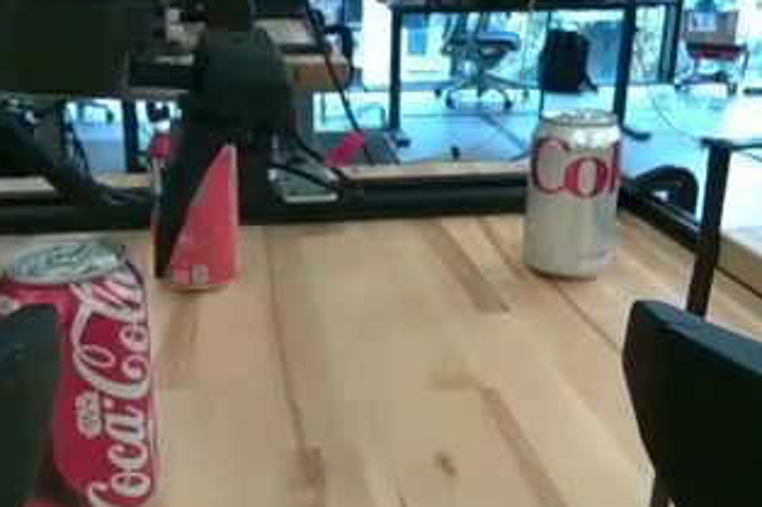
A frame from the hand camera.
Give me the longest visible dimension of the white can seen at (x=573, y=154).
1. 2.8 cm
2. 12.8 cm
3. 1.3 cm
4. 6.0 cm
2

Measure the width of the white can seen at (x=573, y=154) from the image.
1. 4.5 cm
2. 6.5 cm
2

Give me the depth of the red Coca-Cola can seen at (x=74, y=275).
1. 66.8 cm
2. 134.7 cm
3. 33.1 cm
3

